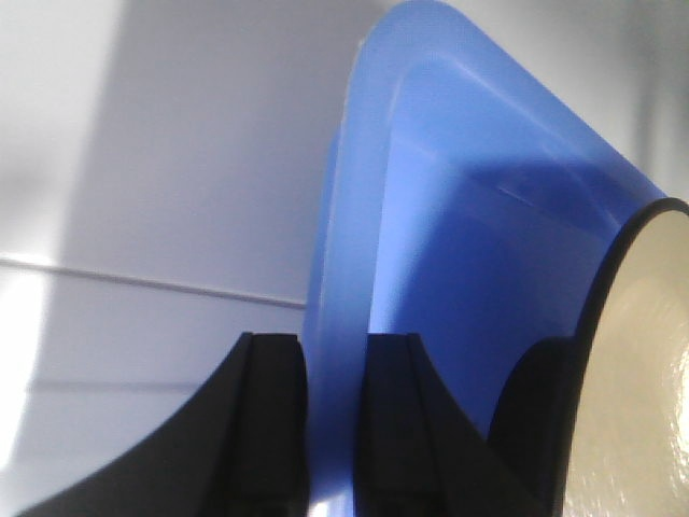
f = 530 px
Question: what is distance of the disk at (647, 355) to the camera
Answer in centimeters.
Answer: ~20.9 cm

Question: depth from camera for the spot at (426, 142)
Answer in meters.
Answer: ~0.189 m

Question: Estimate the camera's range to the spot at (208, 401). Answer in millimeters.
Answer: ~79 mm

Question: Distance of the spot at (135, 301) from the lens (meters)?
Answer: ~0.205 m

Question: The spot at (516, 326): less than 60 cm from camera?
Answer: Yep

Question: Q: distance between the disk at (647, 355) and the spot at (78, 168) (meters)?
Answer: ~0.224 m

